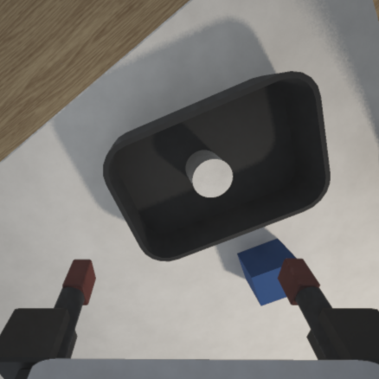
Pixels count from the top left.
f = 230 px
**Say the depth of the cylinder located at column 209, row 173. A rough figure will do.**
roughly 264 millimetres

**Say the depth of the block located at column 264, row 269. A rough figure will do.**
roughly 337 millimetres

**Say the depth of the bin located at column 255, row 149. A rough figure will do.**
roughly 314 millimetres

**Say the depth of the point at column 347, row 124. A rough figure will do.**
roughly 329 millimetres

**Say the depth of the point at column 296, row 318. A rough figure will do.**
roughly 464 millimetres

